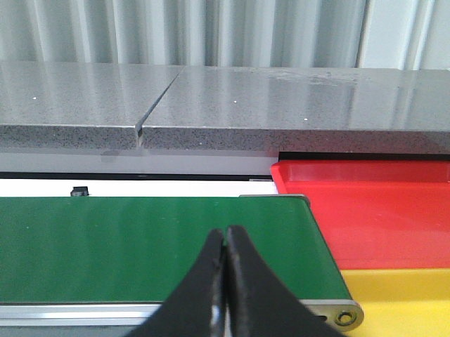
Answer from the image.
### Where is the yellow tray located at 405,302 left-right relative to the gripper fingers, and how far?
right by 16.8 centimeters

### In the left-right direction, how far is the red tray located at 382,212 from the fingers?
right by 21.7 centimeters

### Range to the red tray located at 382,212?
roughly 47.8 centimeters

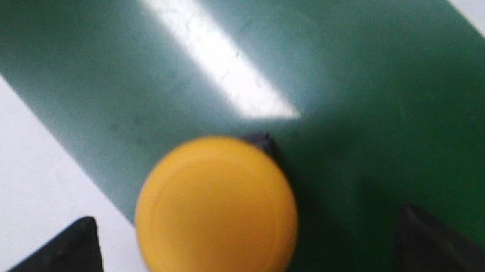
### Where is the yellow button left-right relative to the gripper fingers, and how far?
left by 0.8 centimeters

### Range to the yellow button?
roughly 10.3 centimeters

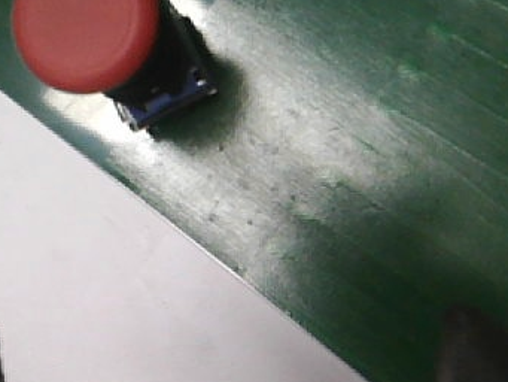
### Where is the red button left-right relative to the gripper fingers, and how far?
left by 2.8 centimeters

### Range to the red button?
roughly 15.3 centimeters

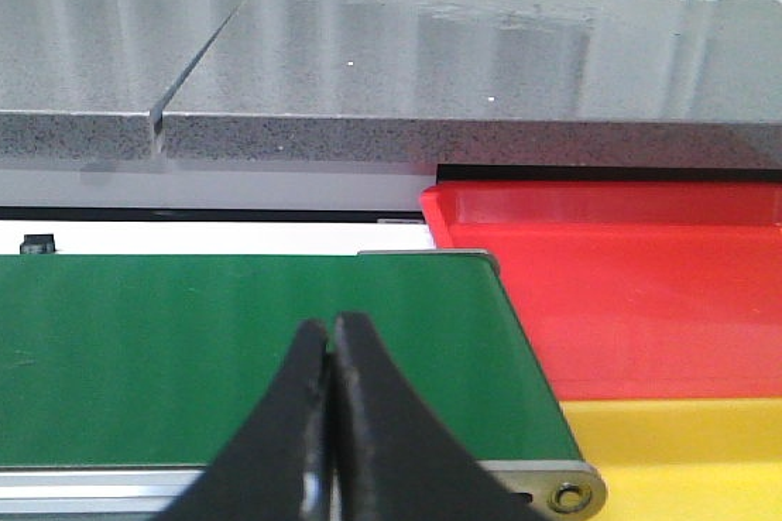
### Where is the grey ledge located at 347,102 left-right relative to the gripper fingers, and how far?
right by 1.6 centimeters

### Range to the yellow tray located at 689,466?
roughly 32.5 centimeters

